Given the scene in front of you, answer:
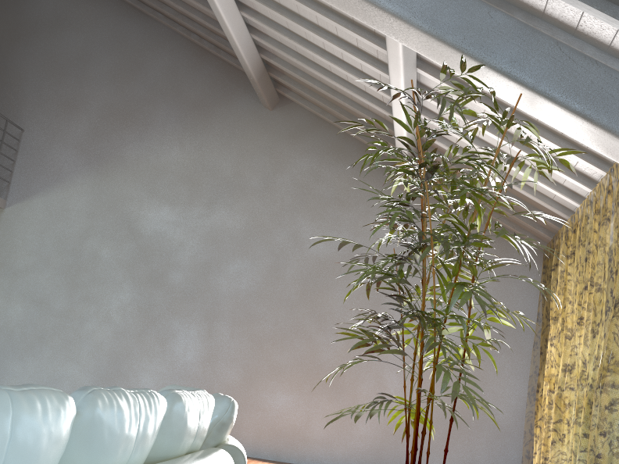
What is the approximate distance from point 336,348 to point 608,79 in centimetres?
498

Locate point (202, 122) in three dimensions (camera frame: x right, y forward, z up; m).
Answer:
(-1.32, 8.70, 1.36)

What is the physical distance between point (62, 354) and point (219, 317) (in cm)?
193

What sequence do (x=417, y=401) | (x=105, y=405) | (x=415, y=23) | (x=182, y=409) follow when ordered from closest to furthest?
(x=105, y=405) < (x=182, y=409) < (x=417, y=401) < (x=415, y=23)

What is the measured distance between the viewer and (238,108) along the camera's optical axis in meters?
8.67

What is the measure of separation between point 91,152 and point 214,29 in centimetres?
236

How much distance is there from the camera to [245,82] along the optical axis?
344 inches

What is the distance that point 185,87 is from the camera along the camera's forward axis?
349 inches

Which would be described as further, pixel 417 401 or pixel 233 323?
pixel 233 323

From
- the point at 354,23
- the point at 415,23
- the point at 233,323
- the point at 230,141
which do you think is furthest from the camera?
the point at 230,141

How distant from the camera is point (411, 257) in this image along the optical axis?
3321mm

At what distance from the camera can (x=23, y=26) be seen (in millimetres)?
9434

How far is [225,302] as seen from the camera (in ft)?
26.6

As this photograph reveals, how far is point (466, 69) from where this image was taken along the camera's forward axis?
370 centimetres

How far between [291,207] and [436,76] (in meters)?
3.28

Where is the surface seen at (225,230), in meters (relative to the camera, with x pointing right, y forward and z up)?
(-1.00, 8.32, 0.02)

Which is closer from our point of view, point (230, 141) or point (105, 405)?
point (105, 405)

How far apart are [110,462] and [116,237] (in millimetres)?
7462

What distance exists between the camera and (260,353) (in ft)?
25.9

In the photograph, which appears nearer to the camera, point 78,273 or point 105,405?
point 105,405

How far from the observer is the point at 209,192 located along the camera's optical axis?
846 centimetres

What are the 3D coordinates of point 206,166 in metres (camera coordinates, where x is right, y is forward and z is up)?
(-1.25, 8.55, 0.80)

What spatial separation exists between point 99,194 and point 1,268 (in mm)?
1495
